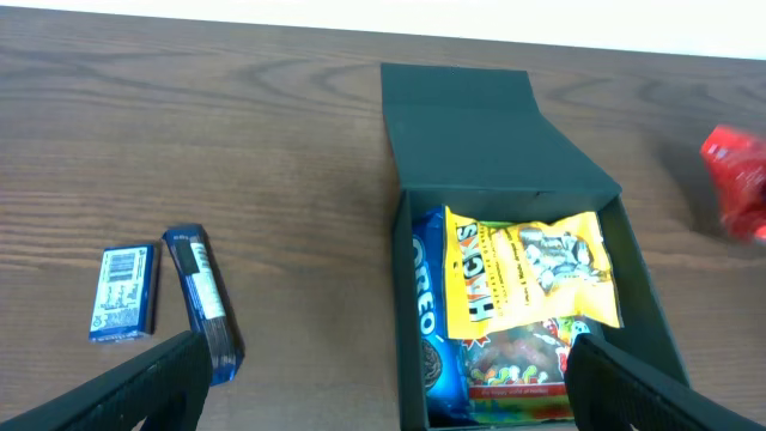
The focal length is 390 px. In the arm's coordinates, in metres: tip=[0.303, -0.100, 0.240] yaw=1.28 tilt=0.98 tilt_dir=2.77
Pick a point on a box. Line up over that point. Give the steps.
Box: pixel (487, 161)
Spot straight below the gripper: (345, 412)
Offset right in the image ≈ 0.120 m
Offset up in the image ≈ 0.213 m
Image right, in the arm's axes = (cos(yaw), sin(yaw)) = (cos(1.28), sin(1.28)) = (0.287, 0.958)
Image up, in the arm's axes = (-sin(yaw), cos(yaw)) = (-0.958, 0.287)
Move = offset right * image right + offset up * image up = 0.120 * (0.287, 0.958) + 0.213 * (-0.958, 0.287) = (-0.170, 0.176) m
Goal = tip + move = (0.303, -0.100) + (-0.170, 0.176) = (0.133, 0.076) m
Length of the move = sqrt((-0.170)^2 + 0.176^2) = 0.245 m
Lined up to begin with (within 0.02 m)? 0.245 >= 0.02, so no
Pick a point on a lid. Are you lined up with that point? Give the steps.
Lid: pixel (474, 138)
Spot straight below the gripper: (345, 412)
Offset right in the image ≈ 0.120 m
Offset up in the image ≈ 0.262 m
Image right, in the arm's axes = (cos(yaw), sin(yaw)) = (cos(1.28), sin(1.28)) = (0.287, 0.958)
Image up, in the arm's axes = (-sin(yaw), cos(yaw)) = (-0.958, 0.287)
Move = offset right * image right + offset up * image up = 0.120 * (0.287, 0.958) + 0.262 * (-0.958, 0.287) = (-0.217, 0.190) m
Goal = tip + move = (0.303, -0.100) + (-0.217, 0.190) = (0.086, 0.090) m
Length of the move = sqrt((-0.217)^2 + 0.190^2) = 0.288 m
Lined up (within 0.02 m)? 0.288 >= 0.02, so no
